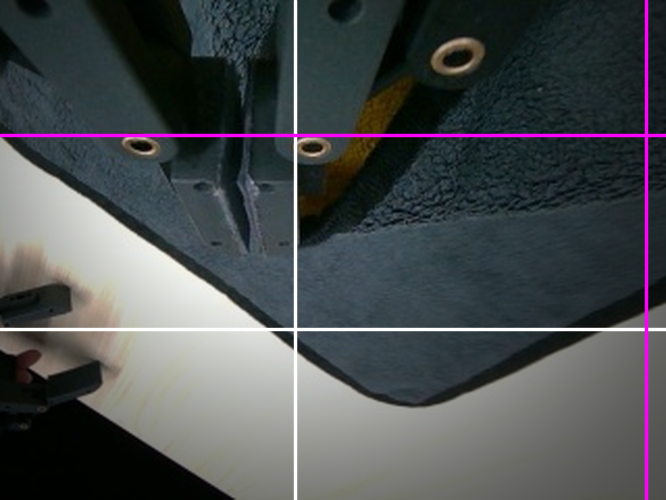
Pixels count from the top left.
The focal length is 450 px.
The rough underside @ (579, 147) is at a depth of 15 cm.
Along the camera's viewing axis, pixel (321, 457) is 34 cm out.
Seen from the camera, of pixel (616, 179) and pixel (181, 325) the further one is pixel (181, 325).
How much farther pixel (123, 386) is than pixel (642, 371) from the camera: 16 cm.
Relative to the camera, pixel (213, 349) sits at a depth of 29 cm.
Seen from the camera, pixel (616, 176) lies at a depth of 15 cm.
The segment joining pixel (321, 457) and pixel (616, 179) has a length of 27 cm.
